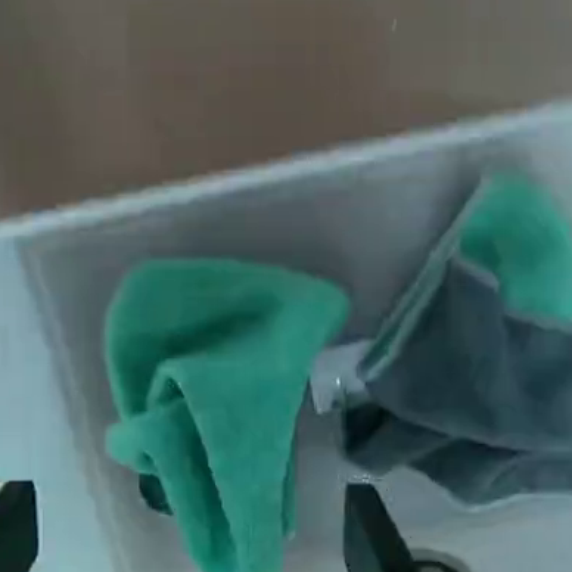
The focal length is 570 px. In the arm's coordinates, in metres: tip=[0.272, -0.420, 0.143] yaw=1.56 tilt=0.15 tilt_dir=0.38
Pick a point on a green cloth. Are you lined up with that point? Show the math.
Green cloth: pixel (221, 406)
Spot straight below the gripper: (195, 369)
Gap right in the picture ~ 0.011 m
Gap up in the picture ~ -0.015 m
Picture right, in the arm's axes = (cos(yaw), sin(yaw)) = (cos(1.56), sin(1.56)) = (0.011, 1.000)
Picture up, in the arm's axes = (-sin(yaw), cos(yaw)) = (-1.000, 0.011)
Move = gap right * picture right + gap up * picture up = 0.011 * (0.011, 1.000) + (-0.015) * (-1.000, 0.011) = (0.015, 0.011) m
Target = tip + move = (0.272, -0.420) + (0.015, 0.011) = (0.287, -0.409) m
Length of the move = sqrt(0.015**2 + 0.011**2) = 0.019 m
Lined up (within 0.02 m)? 0.019 < 0.02, so yes
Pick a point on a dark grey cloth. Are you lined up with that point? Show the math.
Dark grey cloth: pixel (503, 389)
Spot straight below the gripper: (195, 369)
Gap right in the picture ~ 0.141 m
Gap up in the picture ~ -0.014 m
Picture right, in the arm's axes = (cos(yaw), sin(yaw)) = (cos(1.56), sin(1.56)) = (0.011, 1.000)
Picture up, in the arm's axes = (-sin(yaw), cos(yaw)) = (-1.000, 0.011)
Move = gap right * picture right + gap up * picture up = 0.141 * (0.011, 1.000) + (-0.014) * (-1.000, 0.011) = (0.016, 0.141) m
Target = tip + move = (0.272, -0.420) + (0.016, 0.141) = (0.288, -0.279) m
Length of the move = sqrt(0.016**2 + 0.141**2) = 0.142 m
Lined up (within 0.02 m)? 0.142 >= 0.02, so no
